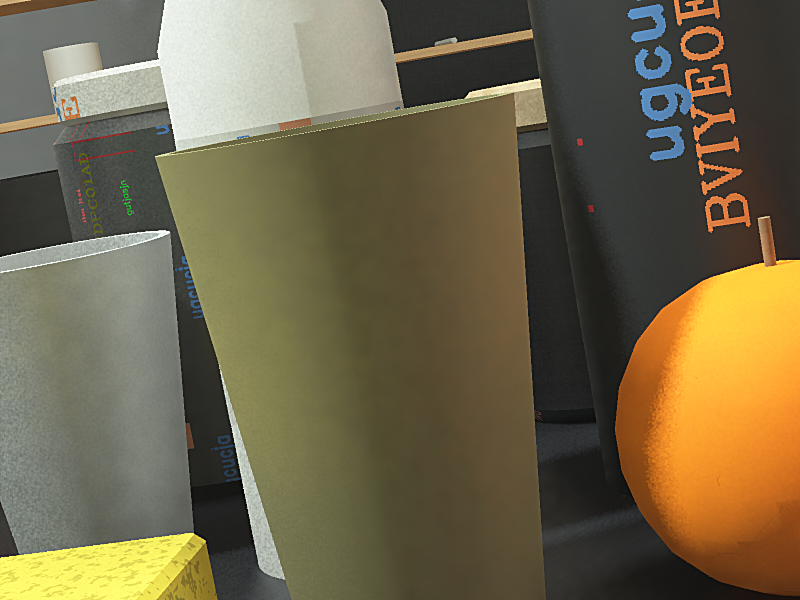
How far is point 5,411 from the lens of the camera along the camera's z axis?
0.416 metres

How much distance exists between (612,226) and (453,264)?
4.01 inches

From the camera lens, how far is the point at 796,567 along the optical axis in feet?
0.985

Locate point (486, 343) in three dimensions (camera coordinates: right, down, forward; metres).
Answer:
(0.018, 0.009, 0.312)

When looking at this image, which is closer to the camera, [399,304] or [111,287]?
[399,304]

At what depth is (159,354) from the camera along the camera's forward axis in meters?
0.428

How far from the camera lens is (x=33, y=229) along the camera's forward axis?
0.679 meters

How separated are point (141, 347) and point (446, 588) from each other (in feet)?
0.461

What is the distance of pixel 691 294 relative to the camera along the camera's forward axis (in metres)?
0.322

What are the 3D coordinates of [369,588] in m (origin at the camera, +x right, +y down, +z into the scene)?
(-0.006, 0.059, 0.316)

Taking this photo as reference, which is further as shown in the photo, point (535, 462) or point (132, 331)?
point (132, 331)

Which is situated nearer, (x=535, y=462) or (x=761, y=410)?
(x=761, y=410)

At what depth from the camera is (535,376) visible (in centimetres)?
50.8

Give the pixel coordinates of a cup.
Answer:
(92, 395)

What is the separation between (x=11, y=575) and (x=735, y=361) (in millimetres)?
149

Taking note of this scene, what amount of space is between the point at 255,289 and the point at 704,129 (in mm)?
131

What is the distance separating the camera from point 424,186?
0.299 metres

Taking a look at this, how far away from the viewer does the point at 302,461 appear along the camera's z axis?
31.3 cm
